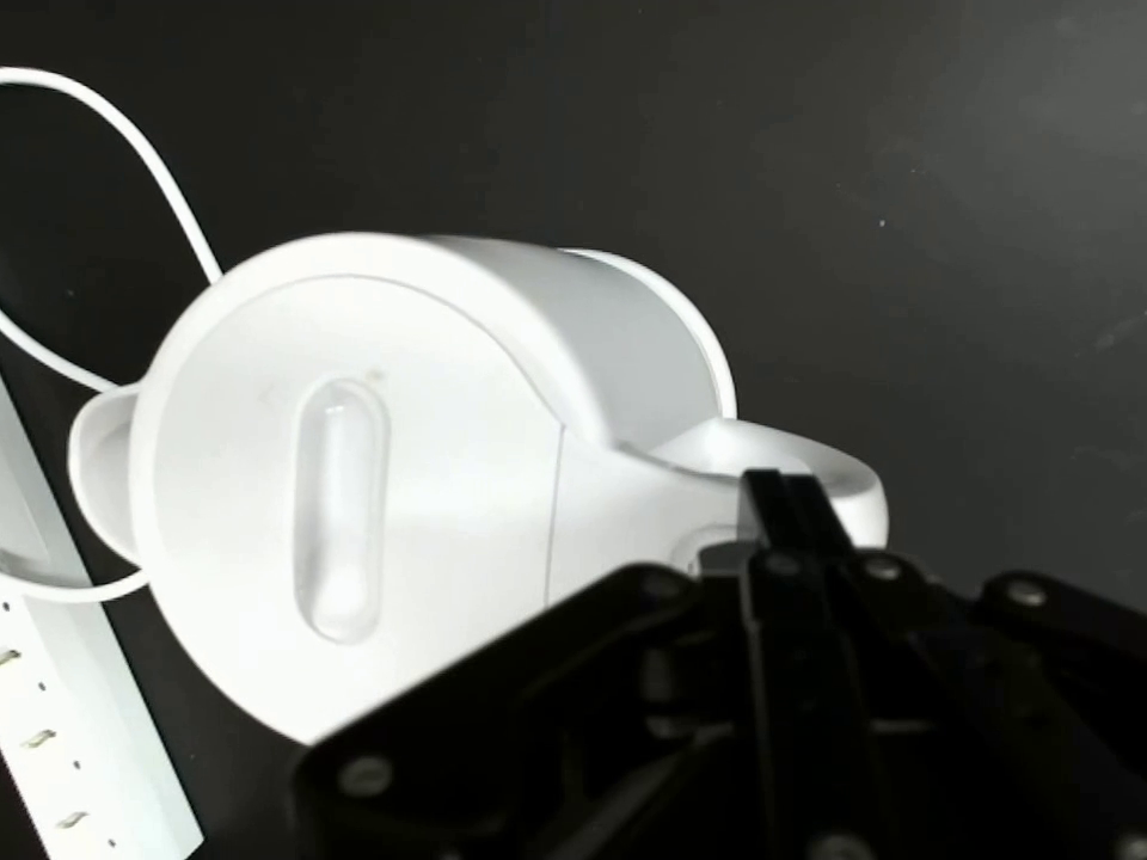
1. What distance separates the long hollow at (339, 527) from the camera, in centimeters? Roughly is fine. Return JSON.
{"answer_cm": 20}
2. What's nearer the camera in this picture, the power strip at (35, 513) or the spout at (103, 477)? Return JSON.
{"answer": "spout"}
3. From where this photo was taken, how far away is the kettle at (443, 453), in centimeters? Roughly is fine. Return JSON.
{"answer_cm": 19}
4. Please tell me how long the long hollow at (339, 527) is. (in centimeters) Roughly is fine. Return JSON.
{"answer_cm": 6}
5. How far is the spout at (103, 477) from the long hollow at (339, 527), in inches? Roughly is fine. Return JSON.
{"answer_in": 3}
